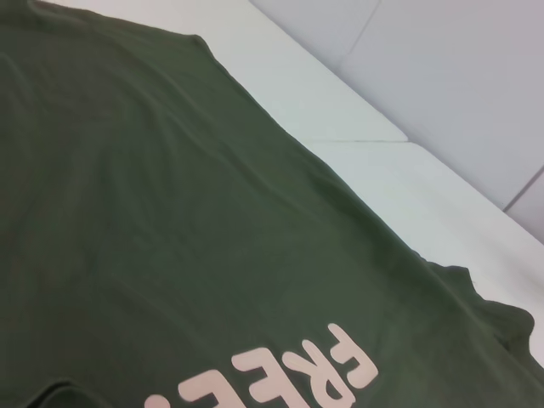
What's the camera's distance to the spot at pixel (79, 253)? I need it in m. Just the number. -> 0.305
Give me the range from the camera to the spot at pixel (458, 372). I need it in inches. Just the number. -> 15.2
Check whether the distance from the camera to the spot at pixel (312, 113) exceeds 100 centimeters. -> no
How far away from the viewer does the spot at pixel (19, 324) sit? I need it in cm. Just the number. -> 25.4
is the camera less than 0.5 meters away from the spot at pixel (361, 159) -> no
